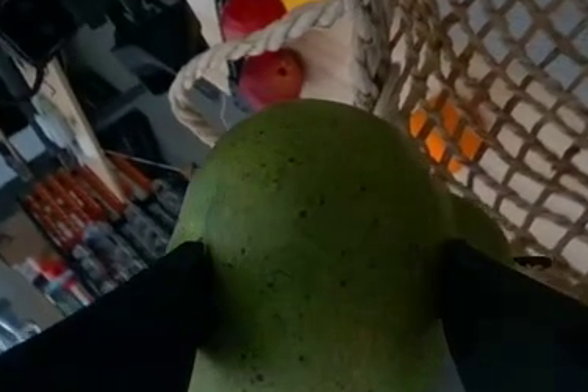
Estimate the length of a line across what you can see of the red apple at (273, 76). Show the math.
Actual span ≈ 8.2 cm
Opposite edges: (240, 87), (303, 68)
Span in the image = sqrt((303 - 240)^2 + (87 - 68)^2) = 66 px
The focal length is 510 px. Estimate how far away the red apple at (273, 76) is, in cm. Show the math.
Depth = focal length * actual span / span in the image = 510 * 8.2 / 66 = 63.4 cm
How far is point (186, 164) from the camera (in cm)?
399.2
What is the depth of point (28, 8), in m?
0.305
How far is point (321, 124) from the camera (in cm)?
10.4
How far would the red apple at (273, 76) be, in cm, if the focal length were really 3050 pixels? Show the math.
Depth = focal length * actual span / span in the image = 3050 * 8.2 / 66 = 378.9 cm
